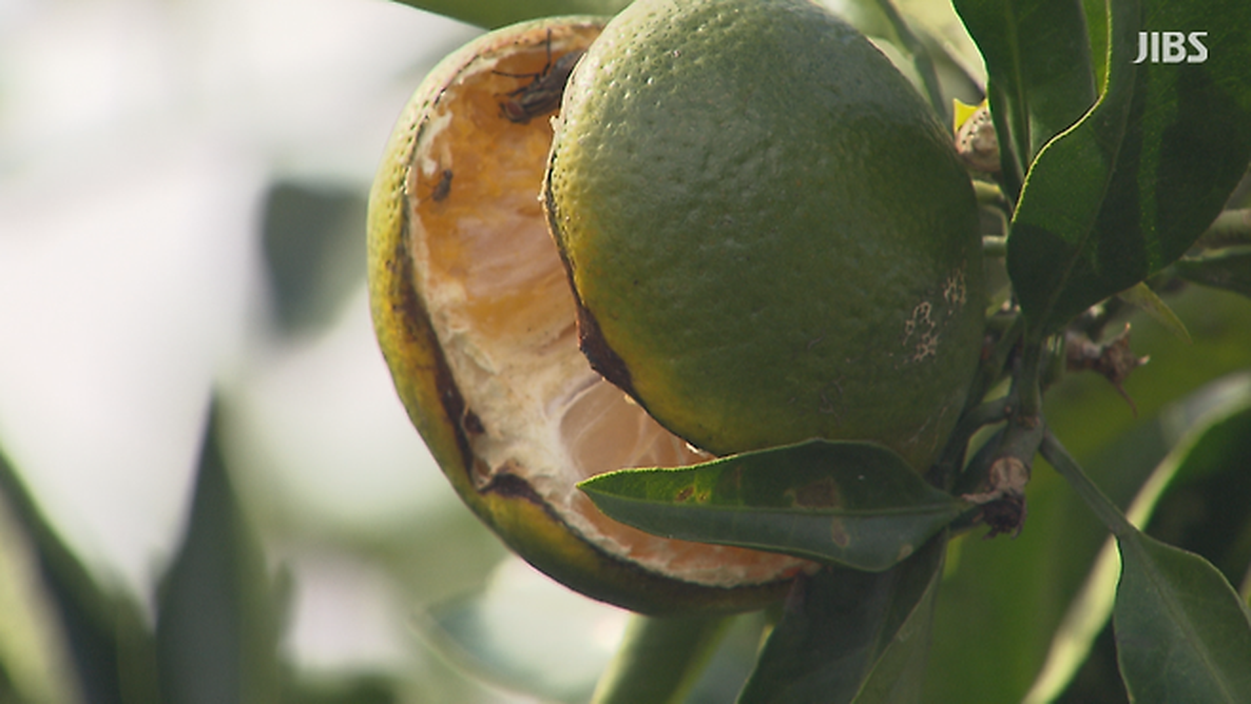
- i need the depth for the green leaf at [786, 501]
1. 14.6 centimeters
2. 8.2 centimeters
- 1.
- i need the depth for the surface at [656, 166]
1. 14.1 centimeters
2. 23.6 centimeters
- 1.
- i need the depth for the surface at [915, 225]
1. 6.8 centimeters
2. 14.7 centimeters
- 2.
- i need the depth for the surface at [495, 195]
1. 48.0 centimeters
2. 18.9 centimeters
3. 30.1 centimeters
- 2.
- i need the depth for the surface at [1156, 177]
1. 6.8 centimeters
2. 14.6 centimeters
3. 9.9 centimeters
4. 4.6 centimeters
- 2.
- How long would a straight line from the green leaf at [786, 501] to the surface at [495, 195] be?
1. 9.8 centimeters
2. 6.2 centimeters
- 2.
